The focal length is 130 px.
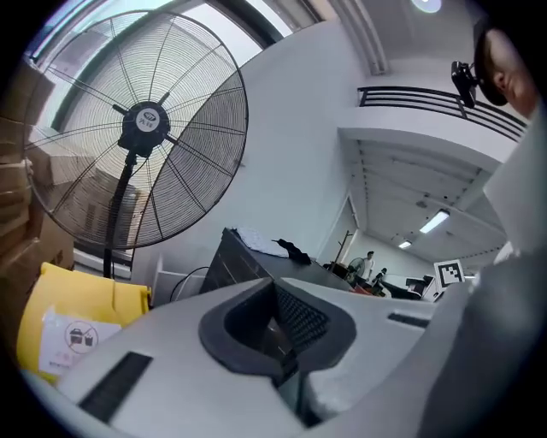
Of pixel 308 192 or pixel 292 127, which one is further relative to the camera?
pixel 308 192

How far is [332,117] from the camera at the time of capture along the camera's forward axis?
1.234 m

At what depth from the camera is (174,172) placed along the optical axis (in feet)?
1.283

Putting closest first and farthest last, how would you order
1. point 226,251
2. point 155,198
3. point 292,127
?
1. point 155,198
2. point 226,251
3. point 292,127

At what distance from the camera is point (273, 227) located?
120.8cm

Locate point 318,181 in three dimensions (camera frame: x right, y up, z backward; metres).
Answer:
(0.536, 0.428, -1.449)

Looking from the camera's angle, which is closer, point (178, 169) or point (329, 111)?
point (178, 169)

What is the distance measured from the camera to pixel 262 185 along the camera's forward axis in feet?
3.177

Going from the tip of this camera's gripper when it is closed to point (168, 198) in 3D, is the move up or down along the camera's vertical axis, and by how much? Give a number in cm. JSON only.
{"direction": "up", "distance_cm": 12.7}

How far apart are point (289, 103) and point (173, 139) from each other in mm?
951

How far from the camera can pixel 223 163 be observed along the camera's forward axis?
19.98 inches

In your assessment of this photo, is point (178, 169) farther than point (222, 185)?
No

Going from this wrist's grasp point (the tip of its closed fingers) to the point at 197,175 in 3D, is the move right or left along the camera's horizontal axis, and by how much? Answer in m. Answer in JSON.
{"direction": "left", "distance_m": 0.304}

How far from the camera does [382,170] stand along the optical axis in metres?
1.843

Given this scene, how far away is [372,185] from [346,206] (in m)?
0.756

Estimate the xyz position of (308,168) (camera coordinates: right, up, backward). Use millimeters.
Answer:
(372, 509, -1264)

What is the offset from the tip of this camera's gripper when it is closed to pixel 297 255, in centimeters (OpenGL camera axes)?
(13.0, -15.5, -58.3)

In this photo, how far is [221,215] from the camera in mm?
835

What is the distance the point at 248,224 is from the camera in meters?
1.007

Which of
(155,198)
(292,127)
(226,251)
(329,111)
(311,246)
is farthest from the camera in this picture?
(311,246)

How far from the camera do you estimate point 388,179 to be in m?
1.910

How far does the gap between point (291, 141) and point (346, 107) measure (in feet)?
4.396

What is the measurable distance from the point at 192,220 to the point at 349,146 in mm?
2259

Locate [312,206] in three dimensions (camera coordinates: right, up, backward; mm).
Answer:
(483, 140, -1540)

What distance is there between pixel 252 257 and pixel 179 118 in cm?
54.2

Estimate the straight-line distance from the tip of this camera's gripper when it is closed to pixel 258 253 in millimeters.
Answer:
382

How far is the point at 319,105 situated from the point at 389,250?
5.444m
